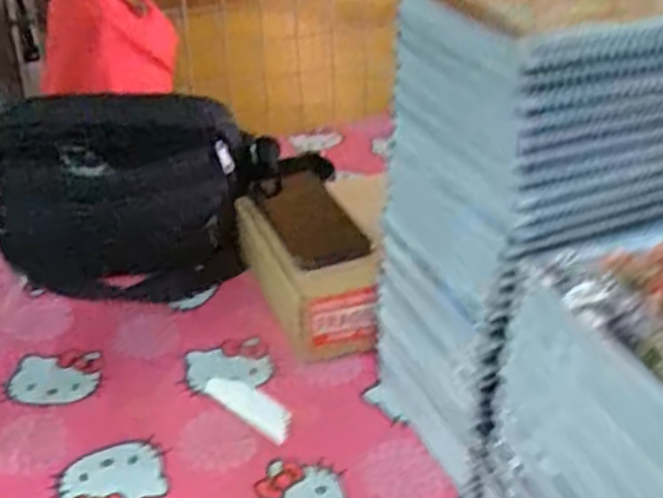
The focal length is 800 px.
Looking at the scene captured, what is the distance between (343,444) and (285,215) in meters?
0.303

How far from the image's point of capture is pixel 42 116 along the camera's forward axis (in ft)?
2.694

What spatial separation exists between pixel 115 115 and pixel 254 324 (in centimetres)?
26.2

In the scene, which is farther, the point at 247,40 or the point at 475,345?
the point at 247,40

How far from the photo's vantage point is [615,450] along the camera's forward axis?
40.5 cm

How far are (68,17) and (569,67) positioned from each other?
77.3 centimetres

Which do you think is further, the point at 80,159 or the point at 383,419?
the point at 80,159

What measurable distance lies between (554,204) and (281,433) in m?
0.312

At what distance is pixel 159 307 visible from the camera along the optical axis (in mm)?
828

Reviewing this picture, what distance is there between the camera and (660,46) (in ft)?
1.489

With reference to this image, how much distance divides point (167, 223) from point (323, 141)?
37.3 cm

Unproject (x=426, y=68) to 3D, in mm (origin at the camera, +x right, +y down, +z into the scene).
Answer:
(60, -114, 505)

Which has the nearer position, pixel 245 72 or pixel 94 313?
pixel 94 313

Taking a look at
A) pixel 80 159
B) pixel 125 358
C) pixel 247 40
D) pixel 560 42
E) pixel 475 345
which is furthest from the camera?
pixel 247 40

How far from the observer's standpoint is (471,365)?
54.0 centimetres

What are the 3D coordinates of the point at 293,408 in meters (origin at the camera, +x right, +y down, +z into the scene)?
(-0.032, 0.135, 0.683)

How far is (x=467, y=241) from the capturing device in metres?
0.521

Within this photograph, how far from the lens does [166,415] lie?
68.0cm

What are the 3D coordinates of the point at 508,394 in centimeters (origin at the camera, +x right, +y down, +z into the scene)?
(11.0, 9.0, 49.9)

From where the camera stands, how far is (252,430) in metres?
0.658

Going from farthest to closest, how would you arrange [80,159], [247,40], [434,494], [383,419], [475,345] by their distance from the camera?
[247,40]
[80,159]
[383,419]
[434,494]
[475,345]

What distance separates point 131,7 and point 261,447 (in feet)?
2.156

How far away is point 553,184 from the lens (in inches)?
18.32
